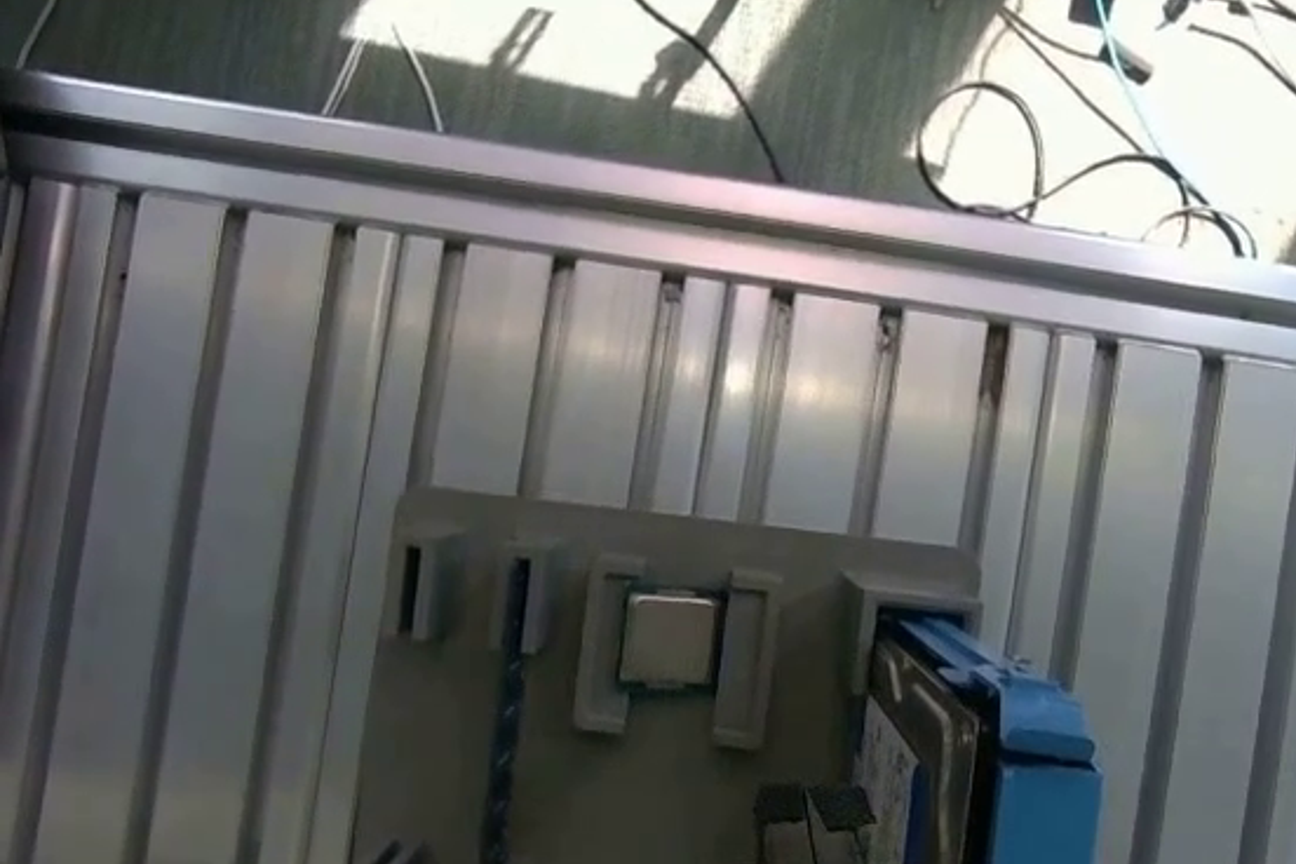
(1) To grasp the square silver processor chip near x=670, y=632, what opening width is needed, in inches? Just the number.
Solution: 1.2
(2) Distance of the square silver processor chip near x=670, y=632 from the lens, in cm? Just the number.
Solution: 31.6
